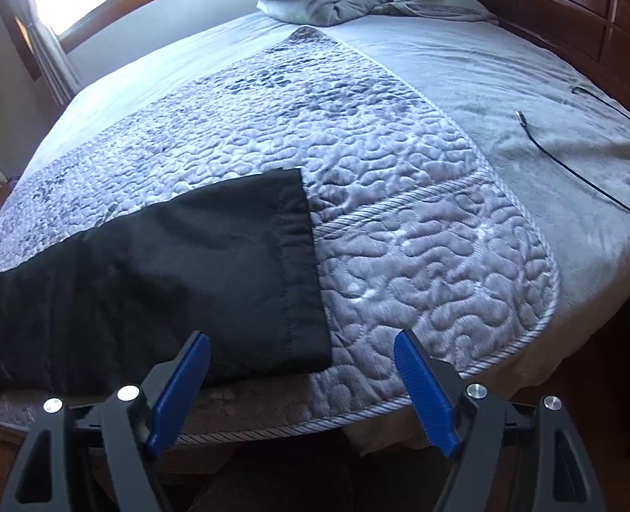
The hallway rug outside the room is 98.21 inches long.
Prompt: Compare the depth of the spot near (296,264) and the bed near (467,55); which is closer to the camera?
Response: The spot near (296,264)

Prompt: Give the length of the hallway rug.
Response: 98.21 inches

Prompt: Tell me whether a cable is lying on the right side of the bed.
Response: Yes, a thin cable is lying on the right side of the bed.

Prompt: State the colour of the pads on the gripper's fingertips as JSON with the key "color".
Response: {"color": "blue"}

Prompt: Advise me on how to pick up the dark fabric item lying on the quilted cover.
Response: Pinch it gently by an edge and lift slowly so the quilted cover underneath isn't dragged along.

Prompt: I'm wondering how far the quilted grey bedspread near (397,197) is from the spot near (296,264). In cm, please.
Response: Approx. 11.7 centimeters

